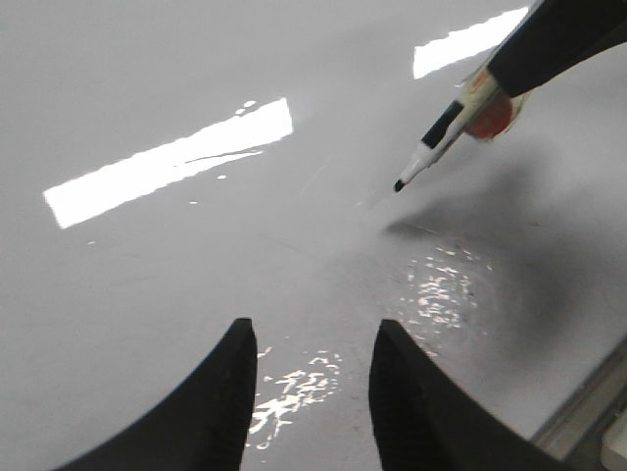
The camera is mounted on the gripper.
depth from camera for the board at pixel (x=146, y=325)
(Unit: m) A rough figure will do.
0.23 m

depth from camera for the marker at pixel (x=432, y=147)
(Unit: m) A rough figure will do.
0.26 m

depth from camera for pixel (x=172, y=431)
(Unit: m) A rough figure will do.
0.07 m

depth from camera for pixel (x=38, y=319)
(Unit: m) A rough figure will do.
0.22 m

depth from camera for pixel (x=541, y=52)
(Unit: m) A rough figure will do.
0.23 m

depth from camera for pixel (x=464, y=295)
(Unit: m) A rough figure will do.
0.29 m

